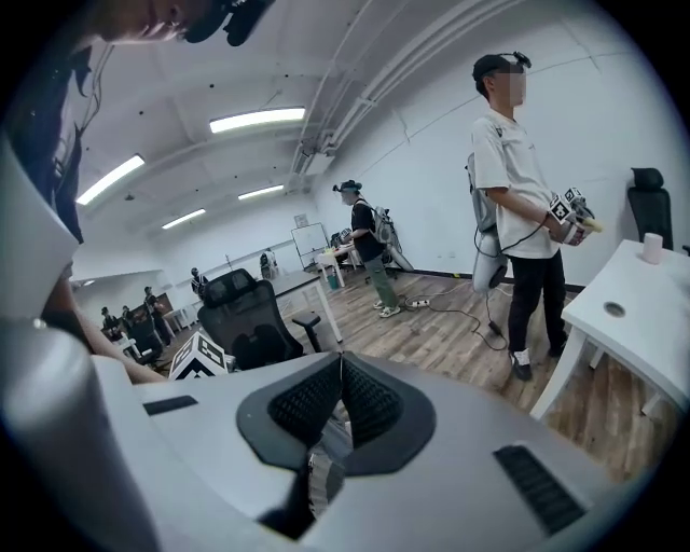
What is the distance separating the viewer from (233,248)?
449.5cm

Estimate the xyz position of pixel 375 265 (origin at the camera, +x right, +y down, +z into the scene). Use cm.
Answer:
(32.9, -9.1, 173.9)

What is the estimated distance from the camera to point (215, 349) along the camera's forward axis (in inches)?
8.31

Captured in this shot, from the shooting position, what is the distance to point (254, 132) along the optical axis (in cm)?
224.4

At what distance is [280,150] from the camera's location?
312.9 cm

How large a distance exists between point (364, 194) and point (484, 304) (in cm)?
291.3

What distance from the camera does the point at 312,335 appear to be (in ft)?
2.678

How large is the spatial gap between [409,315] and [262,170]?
4815 millimetres

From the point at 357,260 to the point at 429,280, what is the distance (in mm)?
2450

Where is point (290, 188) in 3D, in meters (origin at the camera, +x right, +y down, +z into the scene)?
(-1.830, -2.888, 4.963)

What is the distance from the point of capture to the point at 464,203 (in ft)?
5.478

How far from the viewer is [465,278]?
2.039 metres

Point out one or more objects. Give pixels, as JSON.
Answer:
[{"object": "white table", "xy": [636, 298]}]

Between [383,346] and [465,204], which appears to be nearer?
[383,346]

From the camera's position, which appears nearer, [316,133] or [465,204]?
[465,204]

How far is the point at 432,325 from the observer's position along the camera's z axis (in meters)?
1.458

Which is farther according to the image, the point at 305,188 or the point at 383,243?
the point at 305,188

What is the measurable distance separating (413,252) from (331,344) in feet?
6.779
